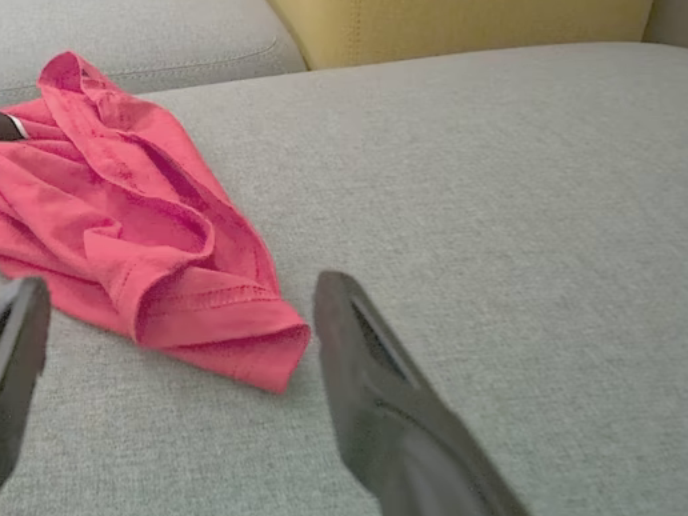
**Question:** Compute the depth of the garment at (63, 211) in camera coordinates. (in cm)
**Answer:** 25.7 centimetres

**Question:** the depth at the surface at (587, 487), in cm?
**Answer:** 22.0 centimetres

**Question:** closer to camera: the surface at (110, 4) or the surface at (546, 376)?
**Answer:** the surface at (546, 376)

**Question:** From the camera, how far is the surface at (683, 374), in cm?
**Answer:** 25.5 centimetres

